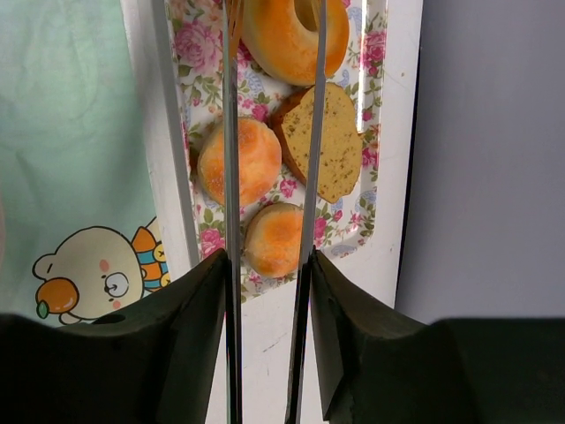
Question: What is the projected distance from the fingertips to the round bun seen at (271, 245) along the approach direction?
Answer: 3.1 inches

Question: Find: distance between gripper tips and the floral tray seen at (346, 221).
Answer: 9.9 inches

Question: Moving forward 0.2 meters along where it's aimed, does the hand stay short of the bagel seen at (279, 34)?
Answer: no

